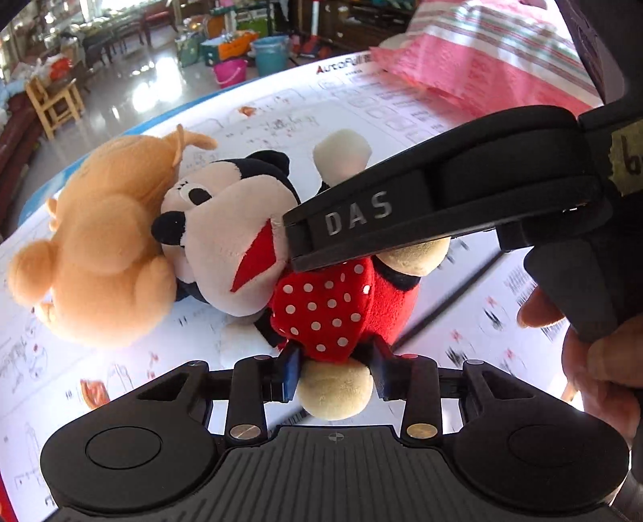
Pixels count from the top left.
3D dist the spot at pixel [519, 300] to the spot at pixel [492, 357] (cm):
6
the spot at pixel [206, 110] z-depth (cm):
35
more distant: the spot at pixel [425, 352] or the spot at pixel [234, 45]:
spot at pixel [234, 45]
